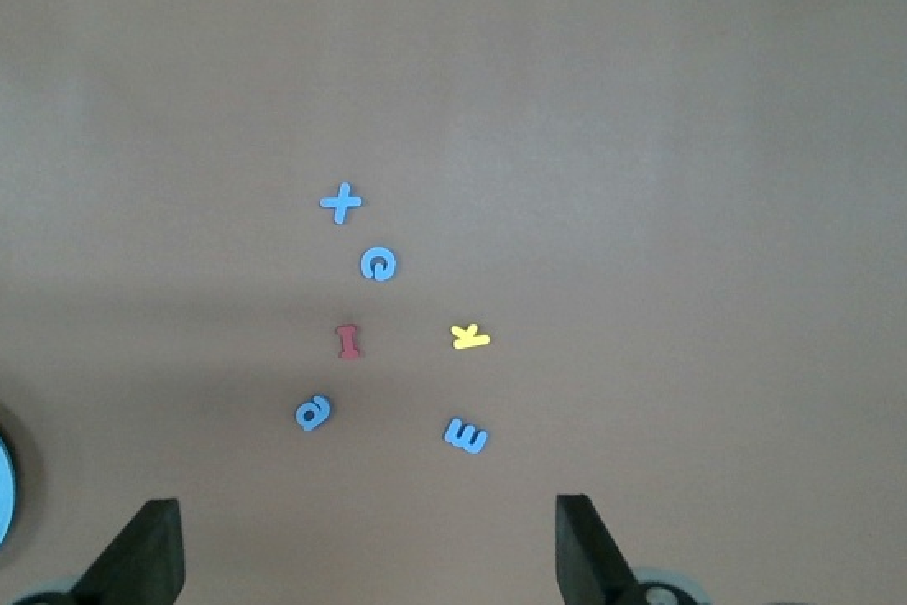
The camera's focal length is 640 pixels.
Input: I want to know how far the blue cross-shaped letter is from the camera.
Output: 0.586 m
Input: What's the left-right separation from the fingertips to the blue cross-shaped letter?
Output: left 0.051 m
